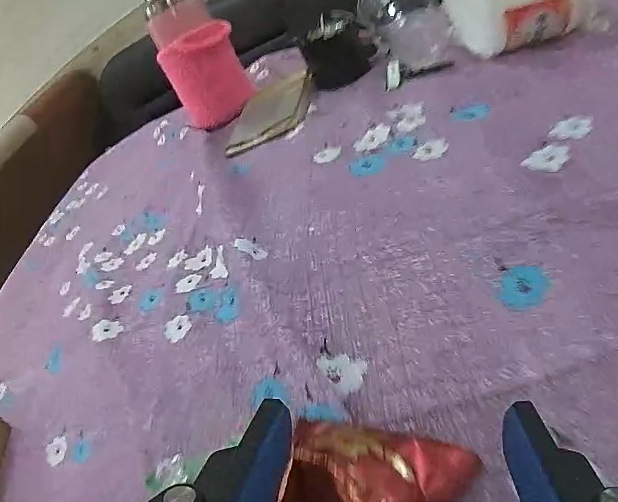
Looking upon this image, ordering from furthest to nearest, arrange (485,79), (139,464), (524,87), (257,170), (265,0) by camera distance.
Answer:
(265,0) → (257,170) → (485,79) → (524,87) → (139,464)

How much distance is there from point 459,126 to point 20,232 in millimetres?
1512

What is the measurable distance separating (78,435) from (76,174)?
1.57 metres

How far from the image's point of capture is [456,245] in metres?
0.20

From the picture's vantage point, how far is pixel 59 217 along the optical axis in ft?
1.93

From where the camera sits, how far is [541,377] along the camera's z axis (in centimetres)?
14.0

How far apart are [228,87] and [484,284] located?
1.256 feet

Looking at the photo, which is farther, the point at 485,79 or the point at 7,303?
the point at 7,303

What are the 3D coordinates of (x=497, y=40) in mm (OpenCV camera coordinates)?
(137, -167, 300)

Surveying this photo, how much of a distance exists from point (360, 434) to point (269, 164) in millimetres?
257

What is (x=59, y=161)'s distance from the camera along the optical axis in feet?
4.93

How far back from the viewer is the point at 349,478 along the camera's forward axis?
118 millimetres

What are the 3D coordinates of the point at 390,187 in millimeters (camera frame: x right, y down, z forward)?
(47, -38, 261)

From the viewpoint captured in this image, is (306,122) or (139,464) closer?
(139,464)

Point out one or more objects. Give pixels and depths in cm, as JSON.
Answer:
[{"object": "purple flowered desk", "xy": [549, 239], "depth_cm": 18.0}, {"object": "red snack packet", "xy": [381, 478], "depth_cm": 11.8}]

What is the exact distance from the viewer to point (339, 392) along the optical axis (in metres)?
0.18

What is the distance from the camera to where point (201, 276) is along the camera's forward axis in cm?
28.4

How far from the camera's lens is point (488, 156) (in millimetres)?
240
